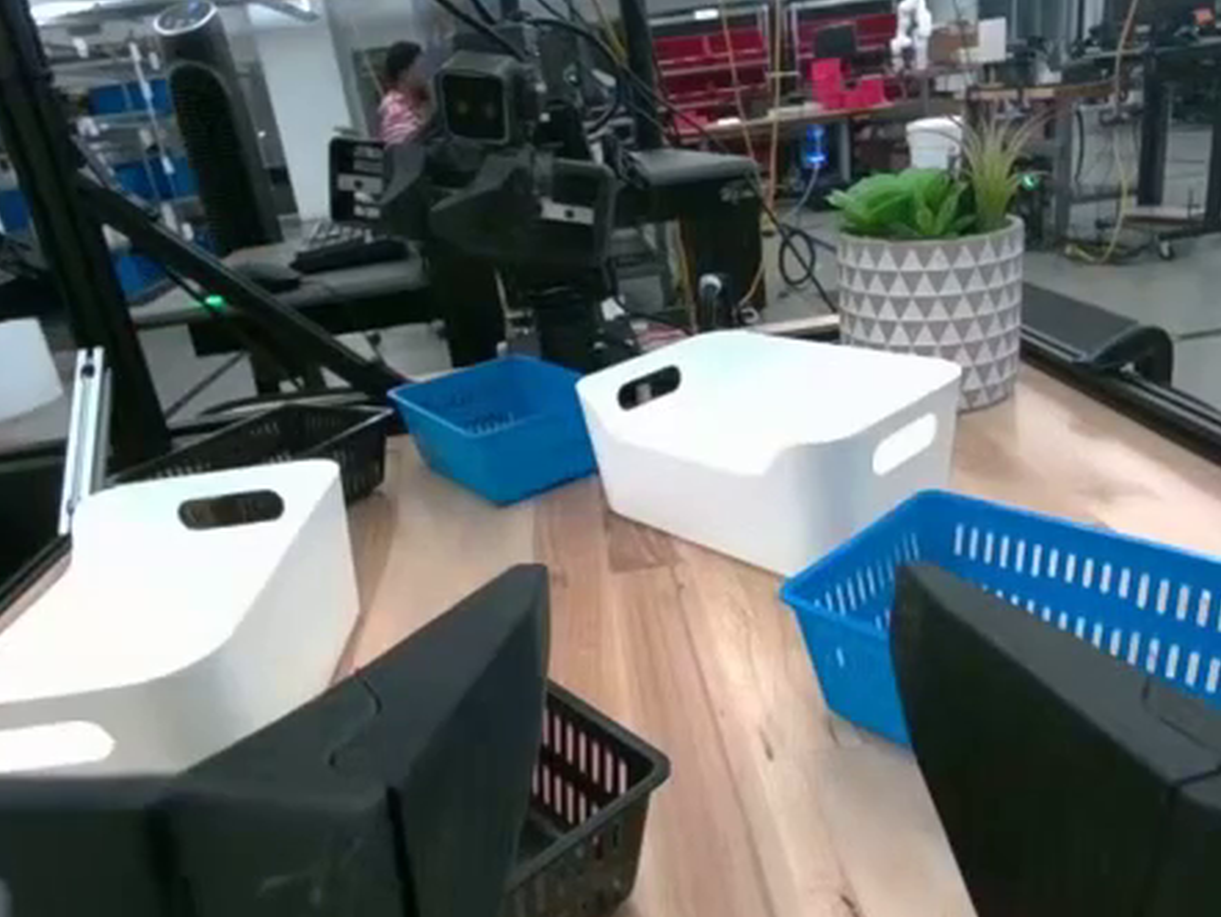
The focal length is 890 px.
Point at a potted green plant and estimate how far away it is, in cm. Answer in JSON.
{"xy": [926, 225], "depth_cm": 63.5}
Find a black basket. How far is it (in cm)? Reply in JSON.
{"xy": [603, 766], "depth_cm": 28.8}
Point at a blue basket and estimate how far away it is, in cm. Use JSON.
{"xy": [1191, 614], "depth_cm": 33.1}
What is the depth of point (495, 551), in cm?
51.4
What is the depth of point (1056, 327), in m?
0.703
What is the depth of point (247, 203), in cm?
156.2
